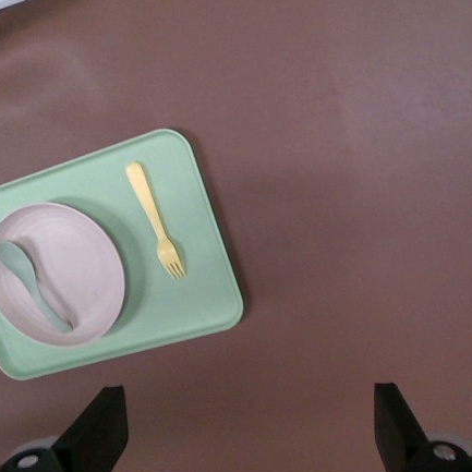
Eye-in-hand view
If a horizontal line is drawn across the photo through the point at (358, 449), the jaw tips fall above it.
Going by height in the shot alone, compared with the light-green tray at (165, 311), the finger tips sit lower.
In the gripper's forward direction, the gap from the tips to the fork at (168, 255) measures 383 millimetres.
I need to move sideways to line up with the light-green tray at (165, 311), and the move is 137 millimetres to the left.
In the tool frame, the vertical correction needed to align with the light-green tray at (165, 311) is 87 millimetres down.
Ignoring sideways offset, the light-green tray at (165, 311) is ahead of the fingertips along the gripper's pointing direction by 394 millimetres.
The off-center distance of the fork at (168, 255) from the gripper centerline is 128 millimetres to the left.
